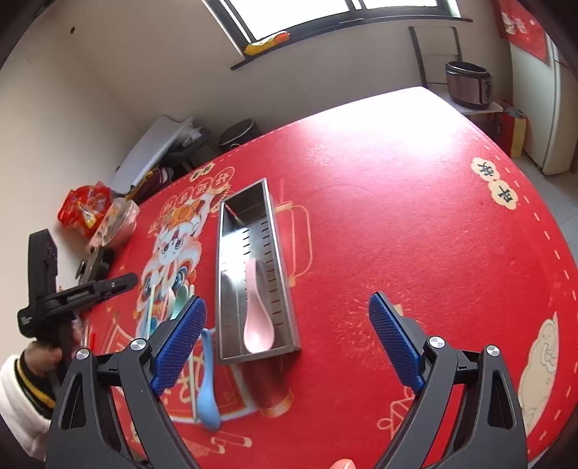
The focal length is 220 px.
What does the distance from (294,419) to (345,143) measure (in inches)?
18.00

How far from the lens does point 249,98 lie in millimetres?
1083

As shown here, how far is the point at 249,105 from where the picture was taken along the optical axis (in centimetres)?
111.6

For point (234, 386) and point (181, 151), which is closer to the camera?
point (234, 386)

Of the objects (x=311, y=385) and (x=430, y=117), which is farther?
(x=430, y=117)

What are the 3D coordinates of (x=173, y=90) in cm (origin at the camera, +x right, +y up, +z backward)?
(-66.4, 89.5, -99.3)

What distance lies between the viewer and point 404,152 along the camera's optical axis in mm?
323

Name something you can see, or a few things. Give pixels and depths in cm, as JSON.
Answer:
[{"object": "blue spoon", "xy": [209, 393], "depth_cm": 22.3}, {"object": "red printed tablecloth", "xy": [397, 202], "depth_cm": 27.8}, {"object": "metal utensil tray", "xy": [231, 339], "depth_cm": 25.1}, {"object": "pink spoon", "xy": [254, 324], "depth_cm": 25.9}]

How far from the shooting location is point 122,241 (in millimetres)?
627

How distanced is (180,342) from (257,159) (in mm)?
491

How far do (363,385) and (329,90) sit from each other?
1.322m

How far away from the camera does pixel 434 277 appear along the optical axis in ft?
0.668

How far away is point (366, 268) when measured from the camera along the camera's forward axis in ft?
0.820

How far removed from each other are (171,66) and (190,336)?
143.5 cm

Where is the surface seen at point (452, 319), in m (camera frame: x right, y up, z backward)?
(0.171, -0.081, -0.170)

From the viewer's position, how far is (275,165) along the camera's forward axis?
46.3 cm

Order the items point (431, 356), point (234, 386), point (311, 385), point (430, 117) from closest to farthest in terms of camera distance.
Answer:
point (431, 356), point (311, 385), point (234, 386), point (430, 117)

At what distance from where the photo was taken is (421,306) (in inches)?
7.69
